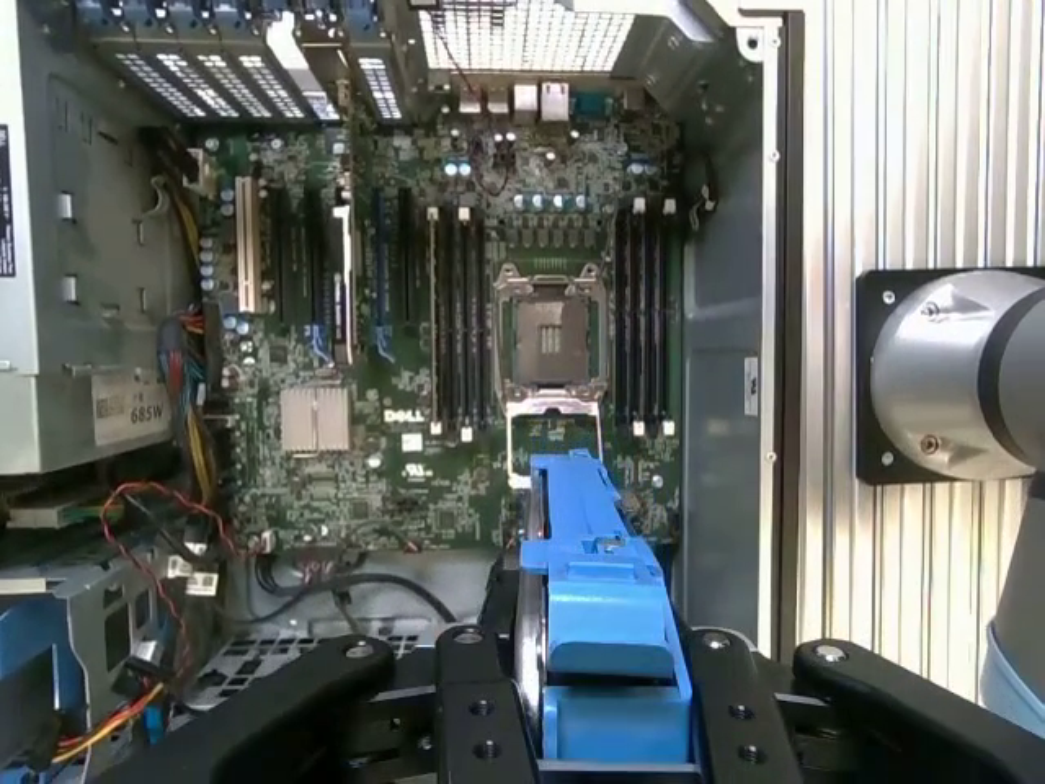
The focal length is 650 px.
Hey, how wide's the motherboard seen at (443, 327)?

313 millimetres.

